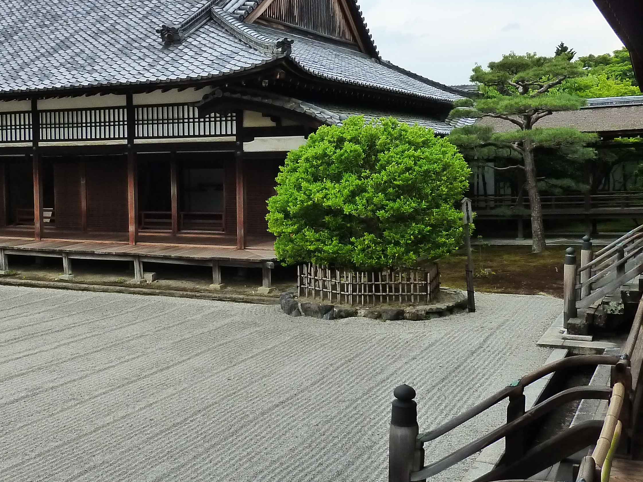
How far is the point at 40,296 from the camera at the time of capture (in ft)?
49.3

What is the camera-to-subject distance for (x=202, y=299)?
14732 mm

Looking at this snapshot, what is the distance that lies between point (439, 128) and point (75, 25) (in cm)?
1095

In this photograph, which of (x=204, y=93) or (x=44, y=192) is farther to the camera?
(x=44, y=192)

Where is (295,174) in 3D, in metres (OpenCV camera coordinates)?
(-0.48, -1.22, 13.06)

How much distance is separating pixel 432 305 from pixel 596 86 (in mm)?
29524

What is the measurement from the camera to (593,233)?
24.0m

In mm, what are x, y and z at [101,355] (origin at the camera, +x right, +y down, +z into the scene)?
(-3244, 1684, 10457)

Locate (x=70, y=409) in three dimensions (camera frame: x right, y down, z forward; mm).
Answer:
(-2868, 1923, 8097)

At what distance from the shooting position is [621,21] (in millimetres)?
8942

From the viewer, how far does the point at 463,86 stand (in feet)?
113

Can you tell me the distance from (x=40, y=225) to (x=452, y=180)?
1091cm

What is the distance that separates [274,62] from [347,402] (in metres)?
7.89

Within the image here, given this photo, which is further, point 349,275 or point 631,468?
point 349,275

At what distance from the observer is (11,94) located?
1672 cm

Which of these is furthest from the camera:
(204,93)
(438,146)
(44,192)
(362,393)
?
(44,192)

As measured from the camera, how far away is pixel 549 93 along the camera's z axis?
20391 millimetres

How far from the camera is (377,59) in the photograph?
26.5 metres

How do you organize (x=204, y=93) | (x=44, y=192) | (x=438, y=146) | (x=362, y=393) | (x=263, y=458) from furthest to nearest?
(x=44, y=192) → (x=204, y=93) → (x=438, y=146) → (x=362, y=393) → (x=263, y=458)

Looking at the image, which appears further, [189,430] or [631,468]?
[189,430]

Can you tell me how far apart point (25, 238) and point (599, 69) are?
127 ft

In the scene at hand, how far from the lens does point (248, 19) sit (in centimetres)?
1839

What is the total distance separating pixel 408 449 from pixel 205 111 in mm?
11660
